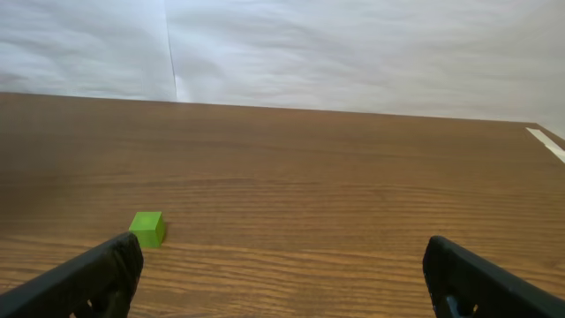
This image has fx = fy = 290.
Quick one: is the small green cube at pixel column 147, row 225 under 0.02 metres wide?
no

Need depth of the small green cube at pixel column 147, row 225 from the camera.
0.292 metres

